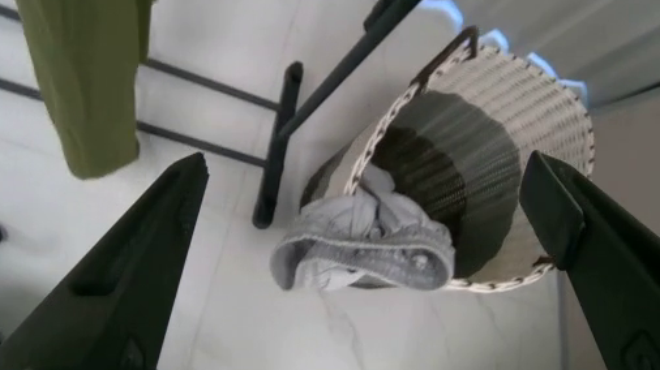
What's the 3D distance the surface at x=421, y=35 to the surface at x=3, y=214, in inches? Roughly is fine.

43 in

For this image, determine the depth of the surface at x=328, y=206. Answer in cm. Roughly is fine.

50 cm

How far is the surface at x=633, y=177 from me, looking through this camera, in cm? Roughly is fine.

116 cm

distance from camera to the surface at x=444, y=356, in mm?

1015 mm

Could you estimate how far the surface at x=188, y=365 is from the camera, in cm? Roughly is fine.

79 cm

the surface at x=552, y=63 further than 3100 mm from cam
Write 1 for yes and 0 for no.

0

